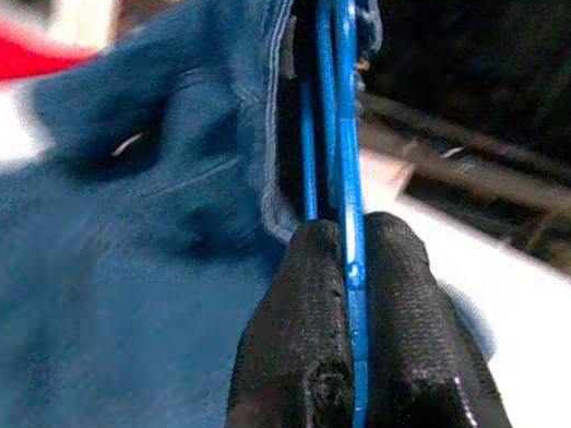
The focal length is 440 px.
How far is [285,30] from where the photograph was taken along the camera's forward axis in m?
0.127

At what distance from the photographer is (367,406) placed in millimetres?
64

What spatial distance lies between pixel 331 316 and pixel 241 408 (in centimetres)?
1.7

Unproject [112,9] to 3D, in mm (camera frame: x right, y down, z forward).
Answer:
(-382, -455, 976)

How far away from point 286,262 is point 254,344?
0.016 metres

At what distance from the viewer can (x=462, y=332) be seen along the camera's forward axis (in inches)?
2.49

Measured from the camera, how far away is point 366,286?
0.075 meters

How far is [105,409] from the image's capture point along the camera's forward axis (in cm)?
17.9

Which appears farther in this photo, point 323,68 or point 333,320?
point 323,68

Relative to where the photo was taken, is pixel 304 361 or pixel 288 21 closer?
pixel 304 361

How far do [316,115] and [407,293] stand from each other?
72mm

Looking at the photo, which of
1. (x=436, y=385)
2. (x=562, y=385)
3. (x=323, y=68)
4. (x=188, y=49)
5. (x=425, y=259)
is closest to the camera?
(x=436, y=385)

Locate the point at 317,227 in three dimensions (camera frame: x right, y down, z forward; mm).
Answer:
(6, 2, 82)

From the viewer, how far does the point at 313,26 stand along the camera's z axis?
121 mm

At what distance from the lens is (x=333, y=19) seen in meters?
0.114

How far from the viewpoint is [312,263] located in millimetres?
73

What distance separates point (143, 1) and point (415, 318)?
1.088 metres

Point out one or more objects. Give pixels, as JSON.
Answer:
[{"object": "blue hanger", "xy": [340, 64]}]
